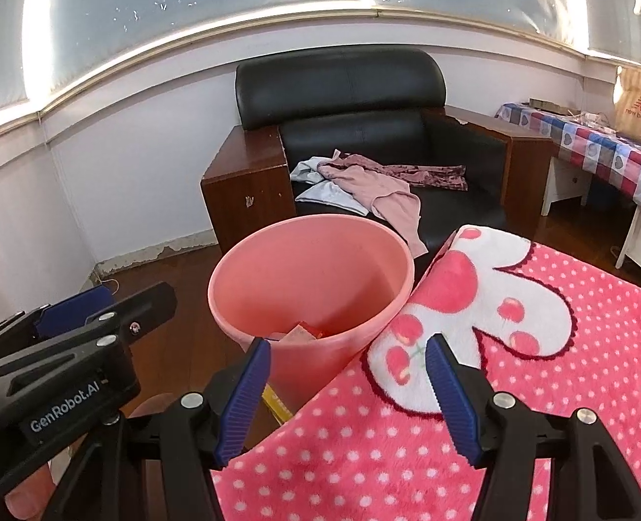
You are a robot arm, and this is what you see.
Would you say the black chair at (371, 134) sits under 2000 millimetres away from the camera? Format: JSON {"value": true}
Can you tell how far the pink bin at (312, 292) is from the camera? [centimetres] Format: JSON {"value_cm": 45.8}
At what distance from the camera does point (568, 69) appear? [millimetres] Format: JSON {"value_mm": 1127}
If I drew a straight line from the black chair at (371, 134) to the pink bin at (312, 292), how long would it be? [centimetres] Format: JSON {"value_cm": 74.9}
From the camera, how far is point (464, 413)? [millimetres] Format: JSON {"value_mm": 71}
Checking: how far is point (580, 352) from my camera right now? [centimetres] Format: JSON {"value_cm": 20.0}
